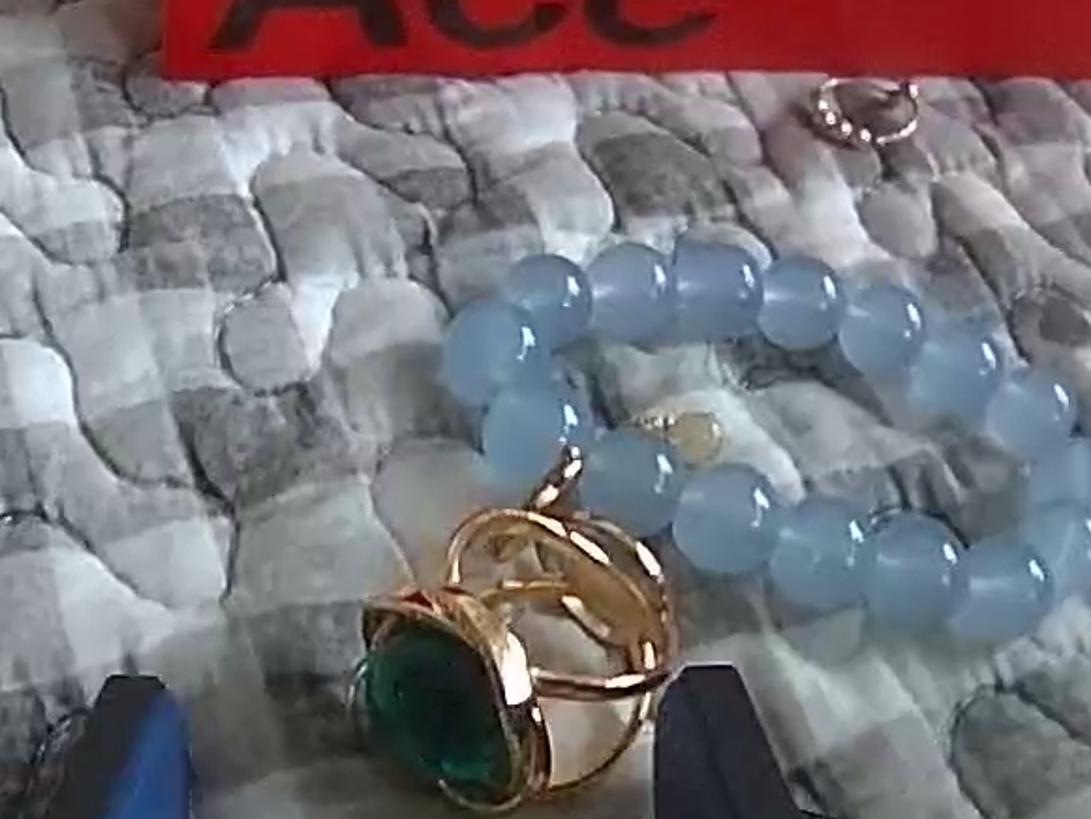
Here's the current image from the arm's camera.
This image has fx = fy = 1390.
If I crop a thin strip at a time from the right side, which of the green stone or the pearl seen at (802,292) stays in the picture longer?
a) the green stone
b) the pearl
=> a) the green stone
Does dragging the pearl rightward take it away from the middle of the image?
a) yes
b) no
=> a) yes
